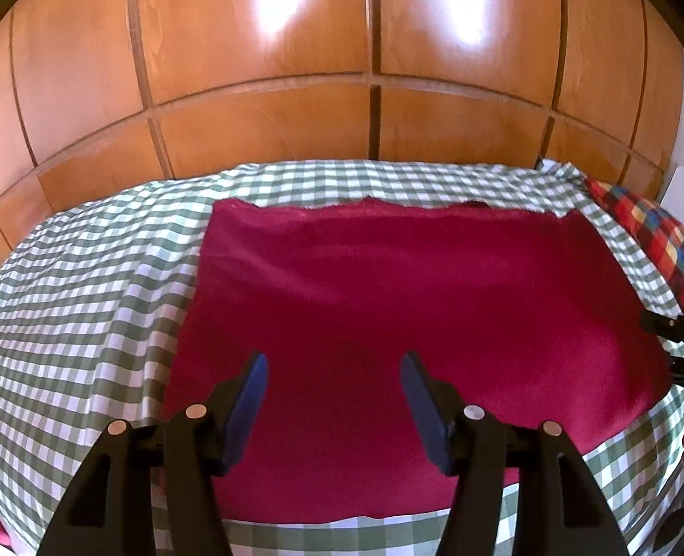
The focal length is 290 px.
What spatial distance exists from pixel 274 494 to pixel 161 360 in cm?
12.4

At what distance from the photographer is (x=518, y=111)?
0.41 metres

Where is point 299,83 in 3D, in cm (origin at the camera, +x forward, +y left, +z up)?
(37.3, 6.5, 30.9)

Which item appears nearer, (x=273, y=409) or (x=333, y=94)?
(x=273, y=409)

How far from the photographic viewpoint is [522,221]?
0.24 meters

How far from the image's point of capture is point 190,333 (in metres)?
0.16

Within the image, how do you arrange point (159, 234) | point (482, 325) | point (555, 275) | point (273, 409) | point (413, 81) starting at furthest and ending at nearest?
1. point (413, 81)
2. point (159, 234)
3. point (555, 275)
4. point (482, 325)
5. point (273, 409)

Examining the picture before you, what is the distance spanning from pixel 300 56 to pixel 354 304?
1.306 ft

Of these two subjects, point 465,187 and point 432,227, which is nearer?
point 432,227

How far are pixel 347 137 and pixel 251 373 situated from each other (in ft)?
1.48

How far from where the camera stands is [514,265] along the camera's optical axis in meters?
0.20

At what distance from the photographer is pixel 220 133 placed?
41.0 cm

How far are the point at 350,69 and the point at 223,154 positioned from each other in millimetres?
259

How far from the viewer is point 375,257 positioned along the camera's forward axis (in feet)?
0.67

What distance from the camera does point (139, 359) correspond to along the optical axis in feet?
0.59

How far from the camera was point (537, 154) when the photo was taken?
0.47m

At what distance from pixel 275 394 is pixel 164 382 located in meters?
0.09

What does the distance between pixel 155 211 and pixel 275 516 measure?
1.281 feet

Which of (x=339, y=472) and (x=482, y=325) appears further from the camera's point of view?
(x=482, y=325)

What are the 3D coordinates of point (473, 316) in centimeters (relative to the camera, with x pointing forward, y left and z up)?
(17.5, -8.8, -2.5)

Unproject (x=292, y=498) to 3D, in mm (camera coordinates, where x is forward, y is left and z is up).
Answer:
(111, 24, -111)

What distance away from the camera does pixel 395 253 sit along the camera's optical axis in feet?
0.68

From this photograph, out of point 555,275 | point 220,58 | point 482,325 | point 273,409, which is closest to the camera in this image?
point 273,409
